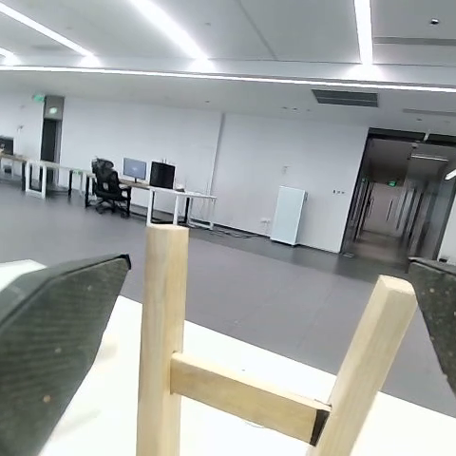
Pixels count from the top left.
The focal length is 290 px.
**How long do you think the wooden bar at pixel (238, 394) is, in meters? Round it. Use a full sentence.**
End to end, the wooden bar at pixel (238, 394) spans about 0.10 metres.

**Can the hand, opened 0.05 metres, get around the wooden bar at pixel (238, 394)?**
yes

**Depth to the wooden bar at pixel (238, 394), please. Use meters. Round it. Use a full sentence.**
Relative to the camera, the wooden bar at pixel (238, 394) sits at a depth of 0.18 metres.

